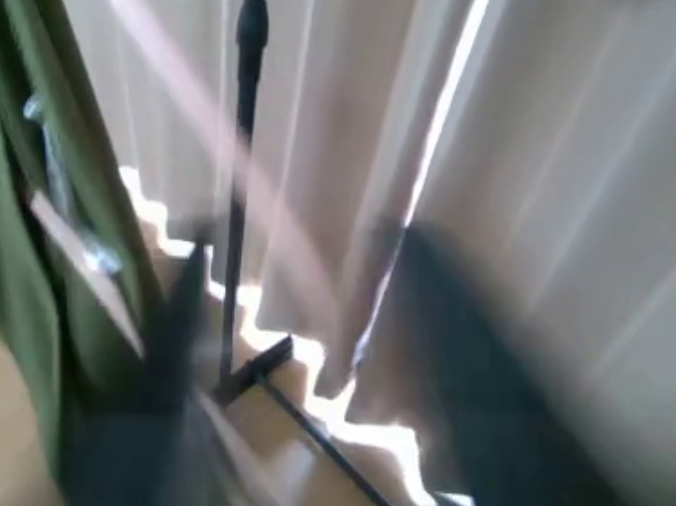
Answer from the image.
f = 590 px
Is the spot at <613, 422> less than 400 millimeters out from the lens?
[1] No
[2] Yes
[1]
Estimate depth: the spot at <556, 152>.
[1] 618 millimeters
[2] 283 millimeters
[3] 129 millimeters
[1]
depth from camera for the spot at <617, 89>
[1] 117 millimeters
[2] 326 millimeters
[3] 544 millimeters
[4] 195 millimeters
[3]
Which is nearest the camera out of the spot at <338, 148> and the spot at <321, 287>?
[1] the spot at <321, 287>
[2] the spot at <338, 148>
[2]
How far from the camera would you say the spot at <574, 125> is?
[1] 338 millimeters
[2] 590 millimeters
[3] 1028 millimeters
[2]
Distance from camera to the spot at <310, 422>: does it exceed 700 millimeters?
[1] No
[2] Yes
[2]
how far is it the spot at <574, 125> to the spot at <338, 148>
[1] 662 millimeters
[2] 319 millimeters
[2]
